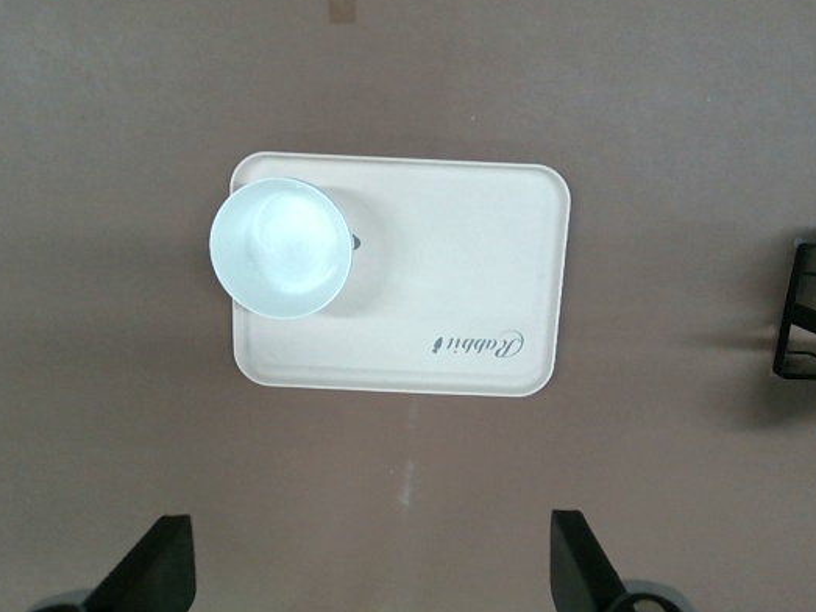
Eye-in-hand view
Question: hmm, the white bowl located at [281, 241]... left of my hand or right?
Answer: Left

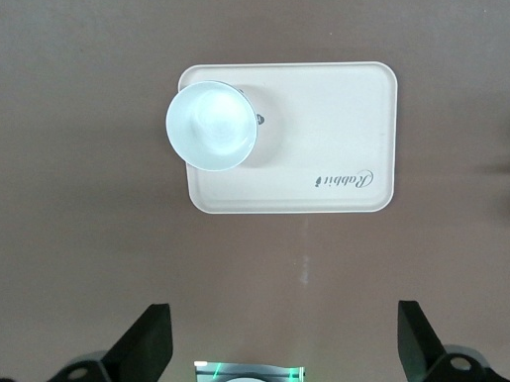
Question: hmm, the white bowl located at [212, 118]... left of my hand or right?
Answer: Left

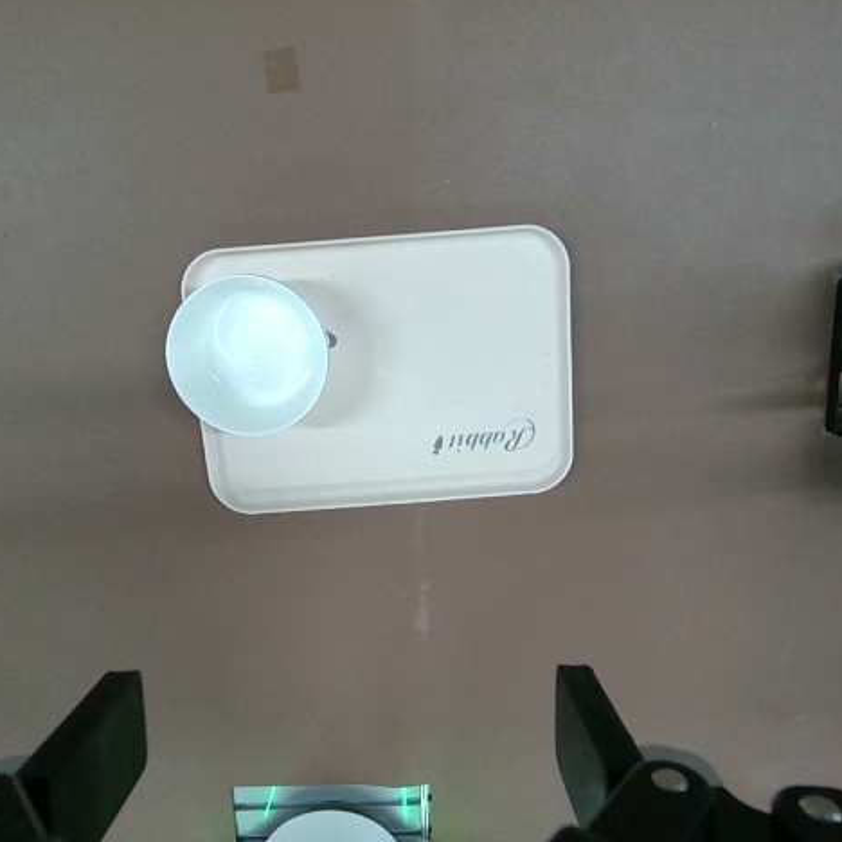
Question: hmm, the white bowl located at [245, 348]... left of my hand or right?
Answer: Left

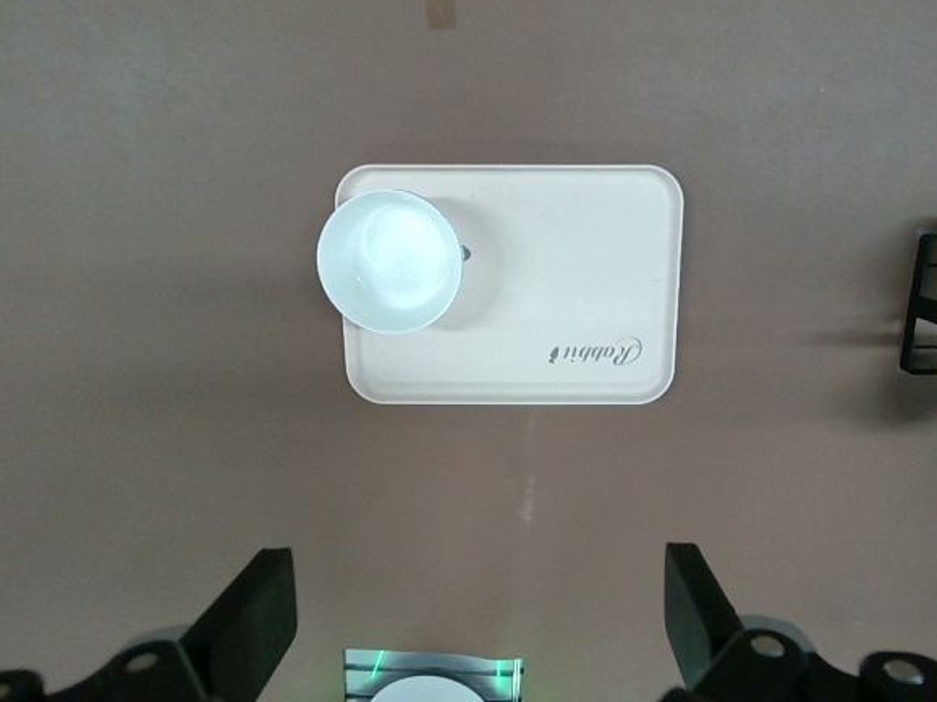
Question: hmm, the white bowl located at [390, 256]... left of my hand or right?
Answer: Left

